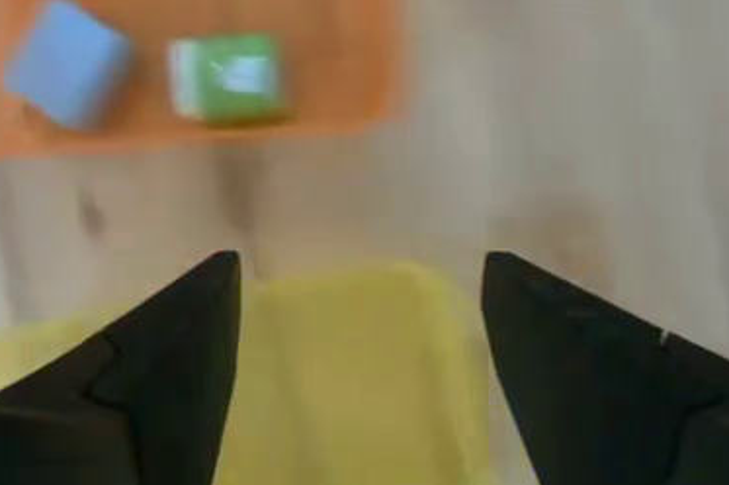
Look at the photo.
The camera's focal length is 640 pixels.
### Check: the blue cube at <67, 63> lies to the left of the end effector? (yes/no)
Yes.

### Along the approach axis only, how far from the fingertips to the yellow bin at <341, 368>? Give it in mm. No need to be exact.
127 mm.

### What distance along the pointing axis separates the jaws from the green cube at <227, 79>? Give it in mm. No need to be exact.
141 mm.

### Relative to the gripper's current aim, how far over and up or down is the green cube at <227, 79>? Give it in mm. No need to be exact.
Left 41 mm, up 5 mm.

### What's the image-vertical offset of the yellow bin from the gripper's line in the wrist camera? Give it in mm. No need to be exact.
Down 116 mm.

### In the gripper's frame of reference, is the blue cube at <67, 63> up or down from the jaws' axis, and how much? Give it in mm. No need to be exact.
Up 7 mm.

